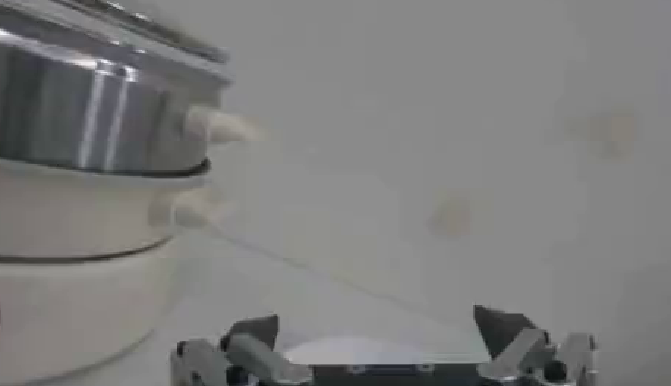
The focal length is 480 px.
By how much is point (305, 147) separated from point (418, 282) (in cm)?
24.6

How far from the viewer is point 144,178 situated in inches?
11.90

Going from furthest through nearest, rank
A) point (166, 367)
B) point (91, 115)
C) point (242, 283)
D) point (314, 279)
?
1. point (314, 279)
2. point (242, 283)
3. point (166, 367)
4. point (91, 115)

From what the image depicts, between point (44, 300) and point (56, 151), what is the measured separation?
9.2 centimetres

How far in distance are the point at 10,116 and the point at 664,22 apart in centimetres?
67.3

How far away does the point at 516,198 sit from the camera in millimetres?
631

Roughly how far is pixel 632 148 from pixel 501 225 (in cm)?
19.1

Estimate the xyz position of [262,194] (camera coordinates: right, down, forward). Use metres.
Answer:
(-0.101, 0.003, 0.682)

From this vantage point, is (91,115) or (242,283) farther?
(242,283)

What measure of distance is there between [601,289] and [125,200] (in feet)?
2.005

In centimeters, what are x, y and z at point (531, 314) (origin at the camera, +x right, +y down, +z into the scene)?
(27.6, 17.1, 65.4)

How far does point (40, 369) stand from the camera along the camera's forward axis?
30.3 cm

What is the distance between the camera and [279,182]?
2.219 ft

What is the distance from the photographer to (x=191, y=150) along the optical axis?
0.342m

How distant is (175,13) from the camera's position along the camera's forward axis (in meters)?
0.667

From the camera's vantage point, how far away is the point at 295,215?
2.229 feet

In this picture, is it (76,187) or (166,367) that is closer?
(76,187)

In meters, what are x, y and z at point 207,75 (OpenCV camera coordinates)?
(-0.086, -0.079, 0.328)

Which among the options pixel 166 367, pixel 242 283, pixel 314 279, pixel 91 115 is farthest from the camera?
pixel 314 279

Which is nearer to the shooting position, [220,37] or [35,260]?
[35,260]

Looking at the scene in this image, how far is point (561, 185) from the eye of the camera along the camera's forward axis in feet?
2.030

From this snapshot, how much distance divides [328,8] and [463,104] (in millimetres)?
216

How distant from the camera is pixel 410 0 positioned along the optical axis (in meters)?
0.609
